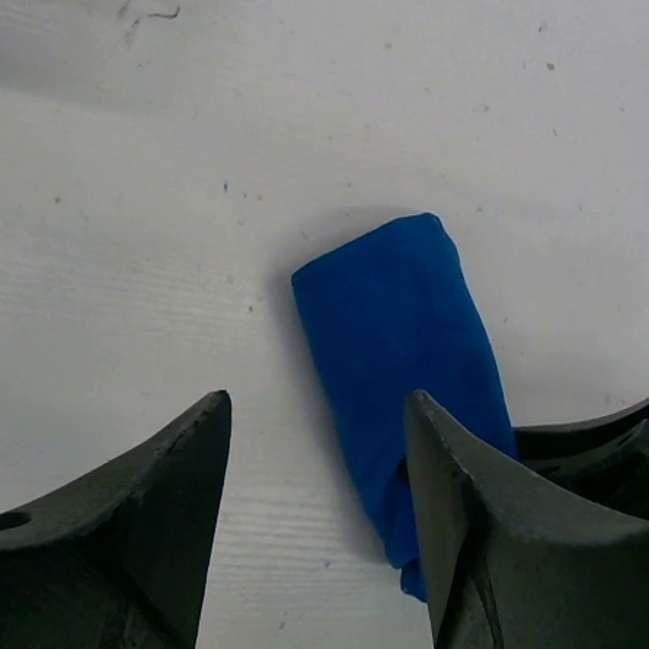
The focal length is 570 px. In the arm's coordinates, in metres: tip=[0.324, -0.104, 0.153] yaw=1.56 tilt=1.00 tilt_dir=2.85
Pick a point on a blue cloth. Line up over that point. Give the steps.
Blue cloth: pixel (390, 320)
Where the gripper would land: (214, 381)
Gap right in the image ≈ 0.076 m
Gap up in the image ≈ 0.029 m
Image right, in the arm's axes = (cos(yaw), sin(yaw)) = (cos(1.56), sin(1.56)) = (0.011, 1.000)
Image up, in the arm's axes = (-sin(yaw), cos(yaw)) = (-1.000, 0.011)
Move = gap right · image right + gap up · image up = 0.076 · (0.011, 1.000) + 0.029 · (-1.000, 0.011) = (-0.028, 0.076) m
Target = tip + move = (0.324, -0.104) + (-0.028, 0.076) = (0.296, -0.028) m
Length of the move = √((-0.028)² + 0.076²) = 0.081 m
Lined up to begin with (within 0.02 m)? 0.081 ≥ 0.02, so no
